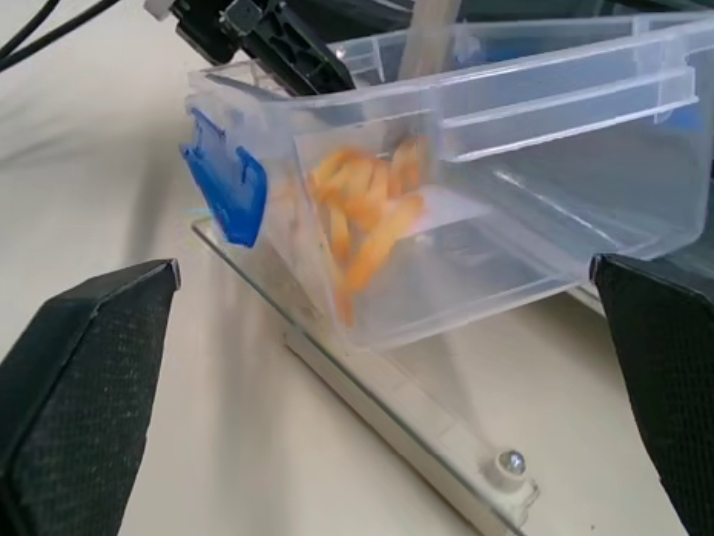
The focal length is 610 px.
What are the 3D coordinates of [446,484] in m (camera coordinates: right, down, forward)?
(0.033, 0.080, 0.229)

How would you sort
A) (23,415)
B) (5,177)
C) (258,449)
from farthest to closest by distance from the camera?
(5,177) → (258,449) → (23,415)

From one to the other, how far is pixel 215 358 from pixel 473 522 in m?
0.125

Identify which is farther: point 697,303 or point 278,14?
point 278,14

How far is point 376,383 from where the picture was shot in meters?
0.254

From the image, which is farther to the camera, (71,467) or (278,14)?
(278,14)

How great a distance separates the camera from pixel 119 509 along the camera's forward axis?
0.257ft

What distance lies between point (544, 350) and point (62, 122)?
343mm

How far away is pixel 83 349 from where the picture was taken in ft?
0.227

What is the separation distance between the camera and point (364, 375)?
10.09 inches

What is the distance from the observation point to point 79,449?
68 millimetres

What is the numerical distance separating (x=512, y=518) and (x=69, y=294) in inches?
7.44

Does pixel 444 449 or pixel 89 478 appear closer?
pixel 89 478

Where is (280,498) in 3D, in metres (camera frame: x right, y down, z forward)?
(-0.027, 0.082, 0.221)

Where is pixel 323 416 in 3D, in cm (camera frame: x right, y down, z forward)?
(-1.4, 6.0, 25.1)

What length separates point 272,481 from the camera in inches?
8.89

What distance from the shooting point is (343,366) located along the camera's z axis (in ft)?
0.849

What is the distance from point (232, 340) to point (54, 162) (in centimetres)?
18.4

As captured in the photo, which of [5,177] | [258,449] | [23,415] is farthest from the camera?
[5,177]

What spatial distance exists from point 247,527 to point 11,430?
0.169 m

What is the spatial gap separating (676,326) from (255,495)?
0.179 metres

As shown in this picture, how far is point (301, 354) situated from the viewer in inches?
10.69

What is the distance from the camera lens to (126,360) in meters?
0.081
